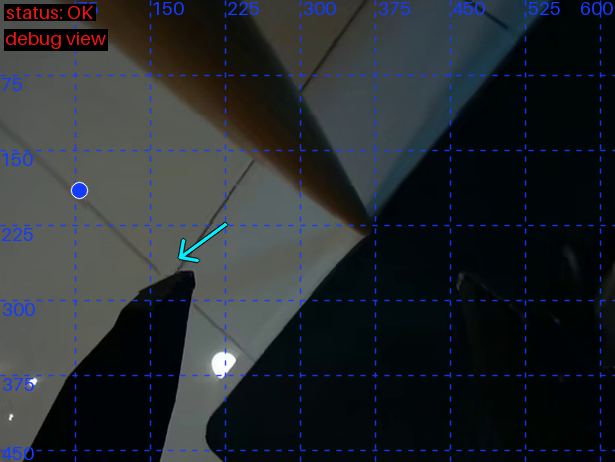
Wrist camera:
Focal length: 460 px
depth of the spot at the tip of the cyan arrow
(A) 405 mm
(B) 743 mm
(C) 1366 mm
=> (B)
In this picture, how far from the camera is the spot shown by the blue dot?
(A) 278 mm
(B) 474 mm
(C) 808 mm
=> (C)
